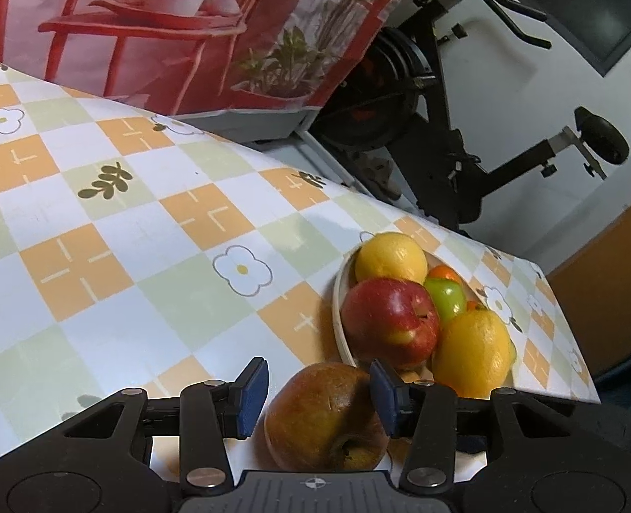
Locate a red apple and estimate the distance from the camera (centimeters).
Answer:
(389, 323), 21.0 centimeters

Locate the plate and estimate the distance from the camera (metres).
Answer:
(339,301), 0.249 metres

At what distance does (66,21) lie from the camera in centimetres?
40.4

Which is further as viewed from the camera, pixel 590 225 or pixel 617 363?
pixel 590 225

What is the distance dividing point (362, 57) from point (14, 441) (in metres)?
1.263

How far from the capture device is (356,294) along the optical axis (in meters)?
0.225

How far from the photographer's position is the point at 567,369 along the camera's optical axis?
41.6 centimetres

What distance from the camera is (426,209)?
1300 mm

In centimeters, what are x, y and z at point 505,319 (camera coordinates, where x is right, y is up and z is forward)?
(22.6, -7.2, 40.0)

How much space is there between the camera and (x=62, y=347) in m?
0.156

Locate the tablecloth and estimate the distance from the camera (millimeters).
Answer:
[99,266], 196 millimeters

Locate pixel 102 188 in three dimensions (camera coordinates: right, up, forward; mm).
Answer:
(-149, 50, 230)

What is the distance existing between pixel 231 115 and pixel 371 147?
1.793 ft

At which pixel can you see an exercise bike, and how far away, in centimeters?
(449, 141), 98.7 centimeters

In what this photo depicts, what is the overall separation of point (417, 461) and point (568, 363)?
0.510 metres

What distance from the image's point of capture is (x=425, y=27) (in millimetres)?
1020

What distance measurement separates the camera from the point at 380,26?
1.001m

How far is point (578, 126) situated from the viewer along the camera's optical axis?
0.829 meters

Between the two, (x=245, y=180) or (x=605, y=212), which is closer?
(x=245, y=180)

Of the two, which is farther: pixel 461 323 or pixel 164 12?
pixel 164 12

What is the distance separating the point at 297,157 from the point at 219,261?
1.126 m
